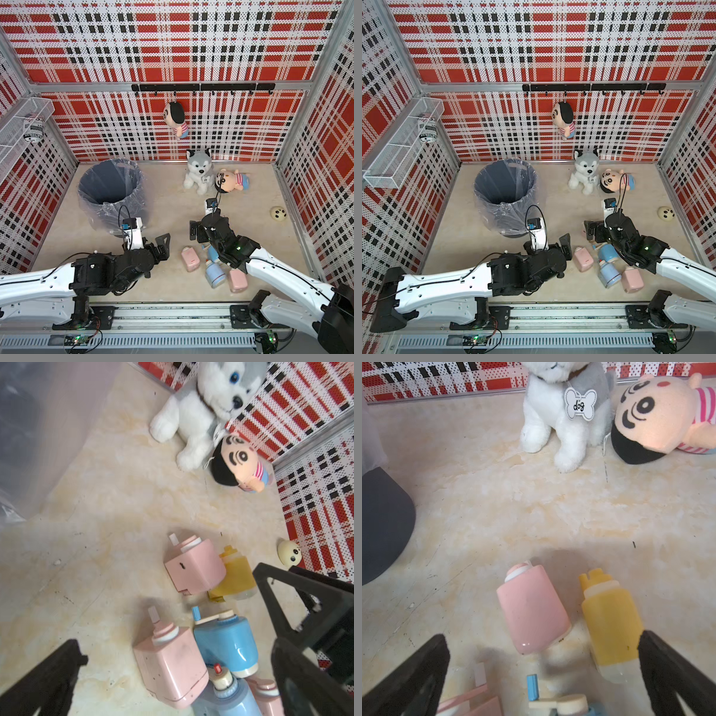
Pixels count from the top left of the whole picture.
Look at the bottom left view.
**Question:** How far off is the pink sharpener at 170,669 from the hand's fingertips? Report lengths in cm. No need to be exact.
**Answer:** 15 centimetres.

